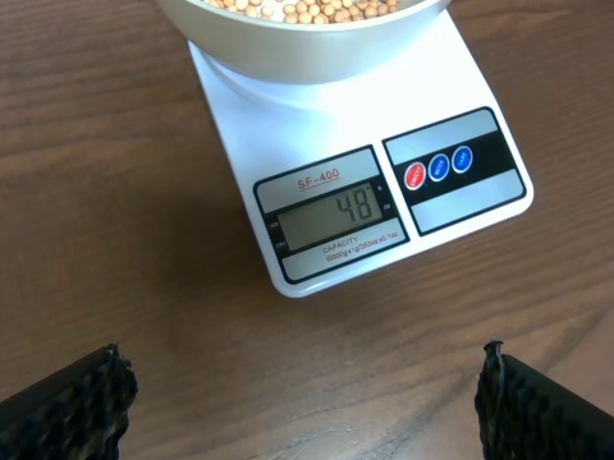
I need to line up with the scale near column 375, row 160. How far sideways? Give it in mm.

right by 36 millimeters

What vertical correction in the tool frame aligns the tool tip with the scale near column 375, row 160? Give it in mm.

up by 8 millimeters

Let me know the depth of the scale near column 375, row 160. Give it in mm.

about 221 millimeters

